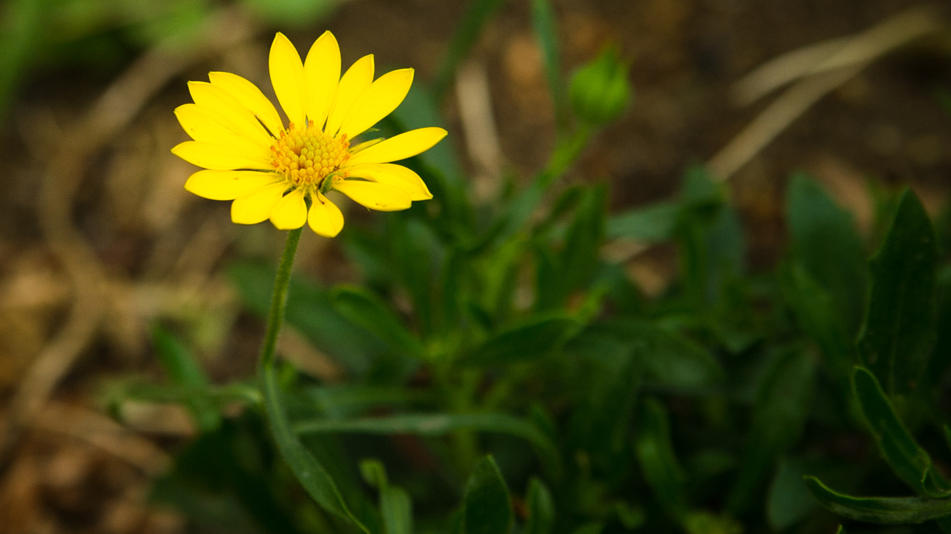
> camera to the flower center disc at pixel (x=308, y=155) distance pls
29.4 cm.
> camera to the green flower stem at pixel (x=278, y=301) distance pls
28.8 cm.
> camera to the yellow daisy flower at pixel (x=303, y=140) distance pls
29.6 cm.
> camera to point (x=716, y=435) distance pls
35.2 cm.
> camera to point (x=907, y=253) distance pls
31.0 cm.
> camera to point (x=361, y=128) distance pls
29.7 cm.
